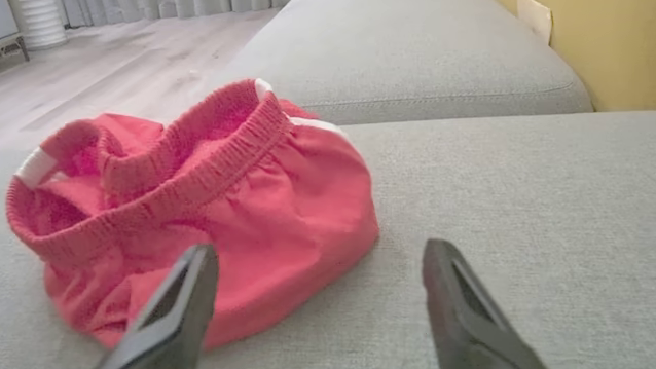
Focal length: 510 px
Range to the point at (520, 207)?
~12.0in.
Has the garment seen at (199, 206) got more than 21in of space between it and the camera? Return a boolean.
False
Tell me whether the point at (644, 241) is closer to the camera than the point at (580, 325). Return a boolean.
False
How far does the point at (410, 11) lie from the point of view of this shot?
~39.3in.
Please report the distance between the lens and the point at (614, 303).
~9.1in.
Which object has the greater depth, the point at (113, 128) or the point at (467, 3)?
The point at (467, 3).
